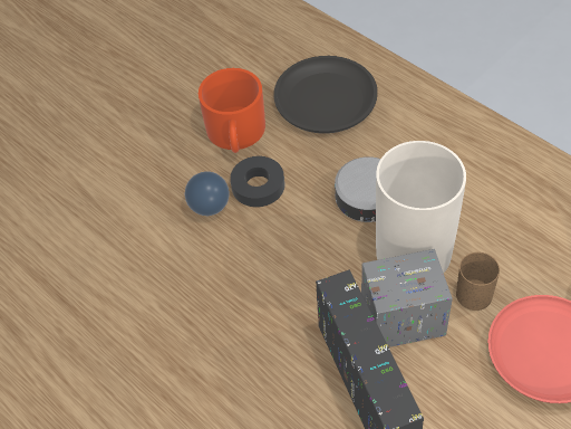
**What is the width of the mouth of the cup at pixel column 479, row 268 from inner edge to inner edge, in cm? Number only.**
4

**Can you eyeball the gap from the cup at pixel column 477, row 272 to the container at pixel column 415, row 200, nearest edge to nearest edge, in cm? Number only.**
2

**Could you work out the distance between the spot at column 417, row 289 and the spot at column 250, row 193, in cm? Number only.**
28

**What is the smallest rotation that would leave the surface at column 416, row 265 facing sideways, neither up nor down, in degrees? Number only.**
90

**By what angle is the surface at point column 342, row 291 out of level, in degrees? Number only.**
0

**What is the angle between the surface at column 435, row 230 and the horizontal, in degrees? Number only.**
89

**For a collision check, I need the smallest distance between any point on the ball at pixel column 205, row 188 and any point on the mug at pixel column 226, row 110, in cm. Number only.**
5

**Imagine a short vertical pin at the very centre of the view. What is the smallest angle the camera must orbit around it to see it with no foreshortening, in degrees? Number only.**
53

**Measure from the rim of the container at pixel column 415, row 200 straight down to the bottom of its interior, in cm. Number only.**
15

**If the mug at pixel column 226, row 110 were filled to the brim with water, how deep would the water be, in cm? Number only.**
7

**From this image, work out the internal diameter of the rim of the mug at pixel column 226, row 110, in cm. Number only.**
8

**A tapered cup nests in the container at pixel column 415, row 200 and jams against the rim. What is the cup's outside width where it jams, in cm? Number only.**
9

